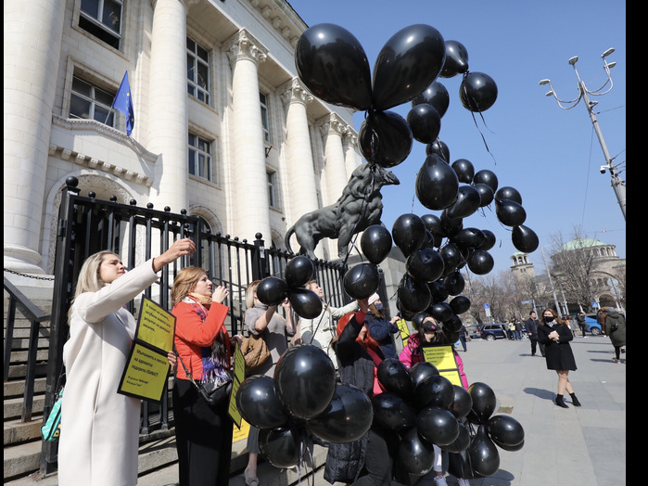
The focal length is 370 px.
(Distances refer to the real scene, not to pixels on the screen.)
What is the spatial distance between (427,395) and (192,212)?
1278cm

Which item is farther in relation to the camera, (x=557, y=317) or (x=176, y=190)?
(x=176, y=190)

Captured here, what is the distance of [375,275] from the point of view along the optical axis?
2435 mm

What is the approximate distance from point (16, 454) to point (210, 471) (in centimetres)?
149

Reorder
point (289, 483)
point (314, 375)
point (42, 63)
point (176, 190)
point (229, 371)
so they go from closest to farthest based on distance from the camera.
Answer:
point (314, 375) → point (229, 371) → point (289, 483) → point (42, 63) → point (176, 190)

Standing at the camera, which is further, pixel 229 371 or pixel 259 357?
pixel 259 357

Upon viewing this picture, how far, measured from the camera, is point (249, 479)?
298cm

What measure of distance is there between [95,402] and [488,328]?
39.4 meters

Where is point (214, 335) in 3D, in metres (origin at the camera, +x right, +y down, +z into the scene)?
(-0.71, 0.60, 2.39)

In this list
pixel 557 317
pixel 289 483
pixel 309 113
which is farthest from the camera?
pixel 309 113

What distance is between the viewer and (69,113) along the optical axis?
1039 cm

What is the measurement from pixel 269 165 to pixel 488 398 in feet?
55.5

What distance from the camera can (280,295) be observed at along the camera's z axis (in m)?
2.42

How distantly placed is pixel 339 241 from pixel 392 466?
5.30 metres

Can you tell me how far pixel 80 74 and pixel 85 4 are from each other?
116 inches

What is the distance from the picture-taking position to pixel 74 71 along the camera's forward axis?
441 inches

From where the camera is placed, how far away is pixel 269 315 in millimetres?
2906

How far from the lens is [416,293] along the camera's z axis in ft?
9.41

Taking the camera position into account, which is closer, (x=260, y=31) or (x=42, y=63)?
(x=42, y=63)

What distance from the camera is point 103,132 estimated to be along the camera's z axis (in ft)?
34.1

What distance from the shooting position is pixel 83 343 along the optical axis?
193 centimetres

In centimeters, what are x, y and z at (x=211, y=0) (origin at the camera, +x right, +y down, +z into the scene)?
(-471, -1015, 1546)

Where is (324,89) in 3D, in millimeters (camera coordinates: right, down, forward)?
(3, -783, 1895)
